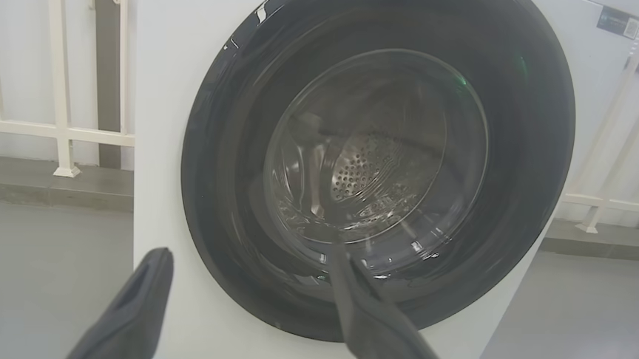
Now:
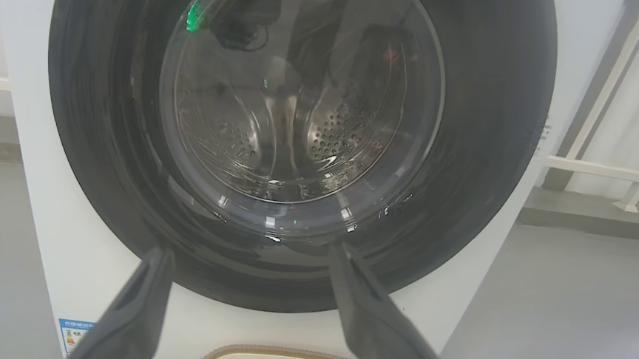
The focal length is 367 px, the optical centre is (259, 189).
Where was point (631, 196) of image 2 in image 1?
[590, 218]
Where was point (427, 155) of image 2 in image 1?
[473, 199]
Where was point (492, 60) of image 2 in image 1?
[529, 128]
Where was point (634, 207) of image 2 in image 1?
[593, 228]
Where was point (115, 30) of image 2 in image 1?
[244, 105]
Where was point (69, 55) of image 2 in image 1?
[205, 125]
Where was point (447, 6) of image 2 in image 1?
[497, 87]
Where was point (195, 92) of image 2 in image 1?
[289, 151]
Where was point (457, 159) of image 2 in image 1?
[499, 203]
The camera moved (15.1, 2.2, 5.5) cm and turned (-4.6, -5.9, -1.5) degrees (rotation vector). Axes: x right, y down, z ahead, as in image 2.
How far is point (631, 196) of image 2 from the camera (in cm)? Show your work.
Match in image 1: (590, 218)
Lens distortion: too large to triangulate
Estimated depth ~ 112.2 cm
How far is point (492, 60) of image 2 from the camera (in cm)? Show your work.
Match in image 1: (529, 128)
Lens distortion: small
With the camera's turn undone = (529, 128) rotated by (4.6, 5.9, 1.5) degrees = (600, 99)
Shift in x = 600 - 492 = 108 px
Pixels from centre = 600 - 259 = 341 px
Depth = (focal length * move right - pixels from centre * move ahead) / shift = (367 * 15.1 - 341 * 5.5) / 108 = (5541.7 - 1875.5) / 108 = 3666.2 / 108 = 33.9 cm
